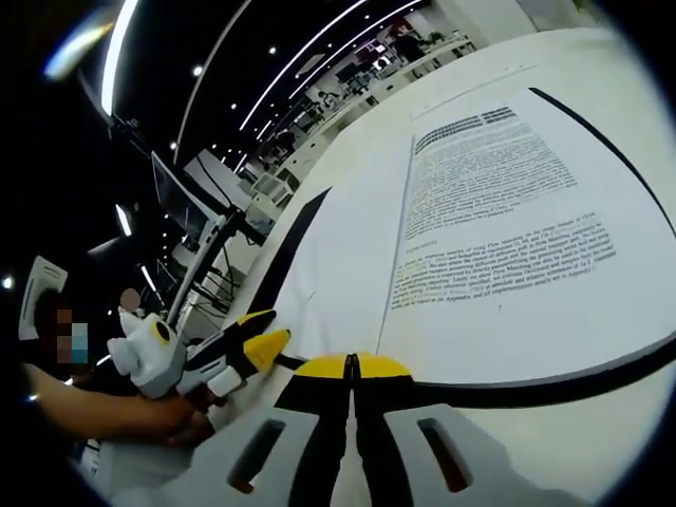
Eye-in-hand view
How far from the camera would you say the surface at [315, 247] is? Roughly is fine. Spell it out.
Answer: twenty-eight centimetres
Determine the distance from the surface at [321, 79] to the surface at [504, 367]. Roughly is fine. Spell it out.
Answer: six hundred eighty-one centimetres
Between the surface at [395, 236] and the surface at [321, 79], what's closest to the camera?
Answer: the surface at [395, 236]
Taking 100 centimetres as the threshold, is the surface at [285, 192] beyond it from the camera?
Answer: yep
What is the distance between the surface at [395, 236] and the surface at [315, 247], measured point to point? Roughly is fine. Spell it out.
Answer: thirteen centimetres
